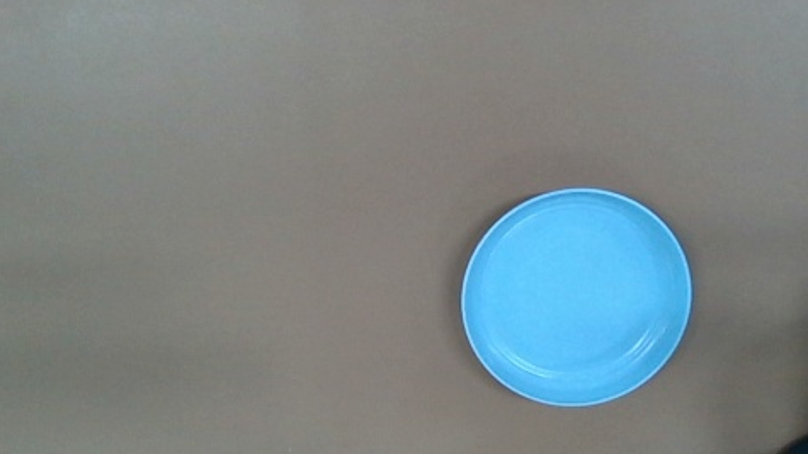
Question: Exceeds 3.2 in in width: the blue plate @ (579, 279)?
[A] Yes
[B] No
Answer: A

